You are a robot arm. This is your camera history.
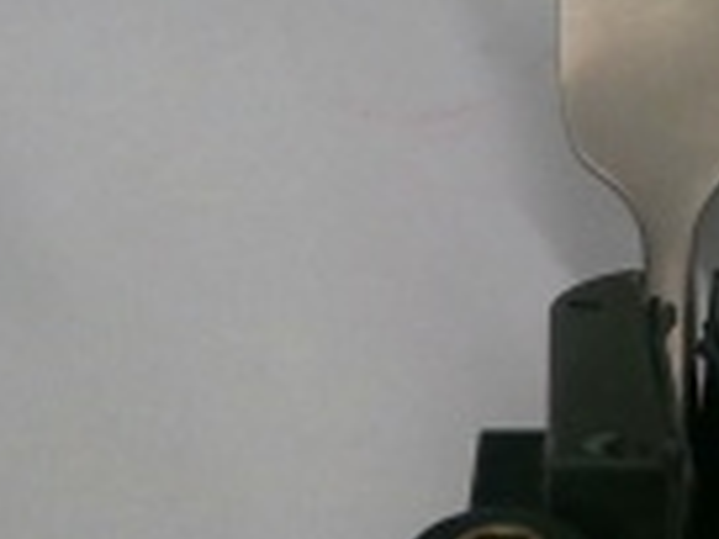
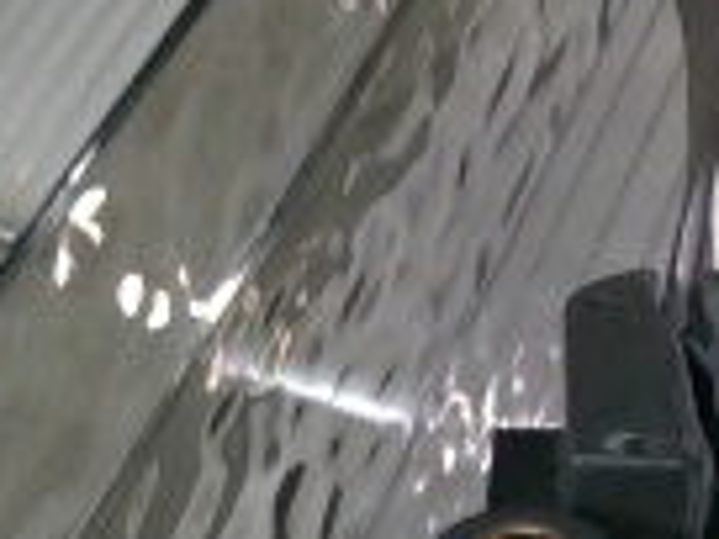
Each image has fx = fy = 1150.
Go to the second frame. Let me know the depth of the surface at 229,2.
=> about 0.186 m
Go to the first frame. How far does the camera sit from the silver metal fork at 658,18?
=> about 0.109 m
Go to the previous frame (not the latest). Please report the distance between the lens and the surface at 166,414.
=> about 0.137 m
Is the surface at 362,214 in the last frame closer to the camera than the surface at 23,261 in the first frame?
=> no
